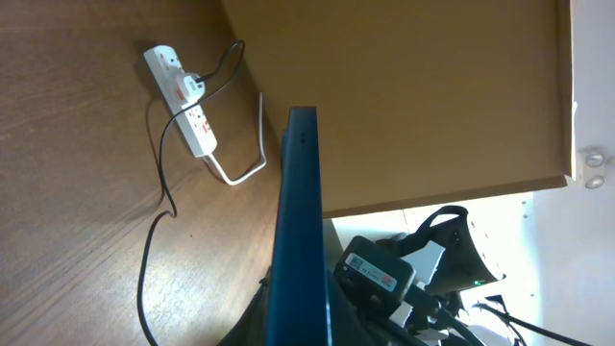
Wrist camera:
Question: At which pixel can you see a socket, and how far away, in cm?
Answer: (183, 101), 53.8 cm

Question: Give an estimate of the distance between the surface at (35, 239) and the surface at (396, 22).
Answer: 82.3 cm.

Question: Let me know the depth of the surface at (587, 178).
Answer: 238.0 cm.

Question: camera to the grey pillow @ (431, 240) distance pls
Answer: This photo doesn't show any grey pillow.

